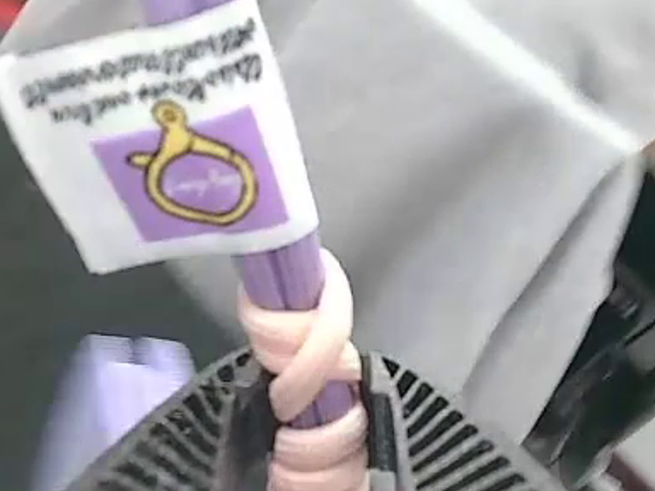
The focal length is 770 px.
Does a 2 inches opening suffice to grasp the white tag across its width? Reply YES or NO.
YES
